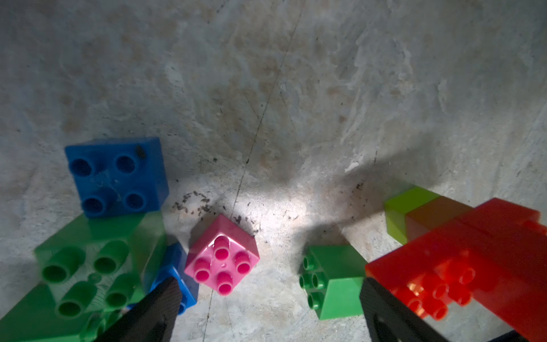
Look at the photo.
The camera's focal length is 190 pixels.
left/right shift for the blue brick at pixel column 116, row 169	3 inches left
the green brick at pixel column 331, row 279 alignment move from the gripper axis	2 inches right, 1 inch down
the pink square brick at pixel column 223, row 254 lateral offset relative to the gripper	1 inch left
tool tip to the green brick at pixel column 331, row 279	2 inches
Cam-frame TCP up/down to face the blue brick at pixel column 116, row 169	up
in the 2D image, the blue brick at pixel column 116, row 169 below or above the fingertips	above
